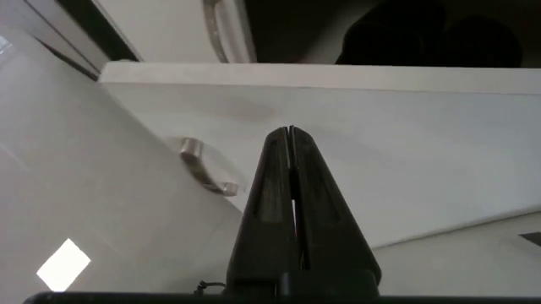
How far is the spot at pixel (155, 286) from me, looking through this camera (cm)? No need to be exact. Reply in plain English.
It's roughly 86 cm from the lens.
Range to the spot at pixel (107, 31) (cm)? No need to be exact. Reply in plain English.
62 cm from the camera.
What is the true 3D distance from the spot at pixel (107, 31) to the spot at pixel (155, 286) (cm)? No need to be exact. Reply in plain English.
approx 73 cm
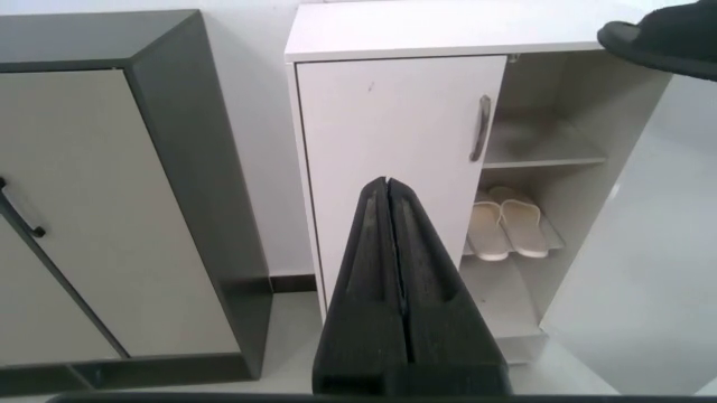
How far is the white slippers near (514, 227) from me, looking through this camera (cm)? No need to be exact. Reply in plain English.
It's roughly 73 cm from the lens.
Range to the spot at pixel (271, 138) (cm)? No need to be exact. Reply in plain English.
75 cm from the camera.
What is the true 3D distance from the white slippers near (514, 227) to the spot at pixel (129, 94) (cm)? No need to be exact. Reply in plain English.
approx 68 cm
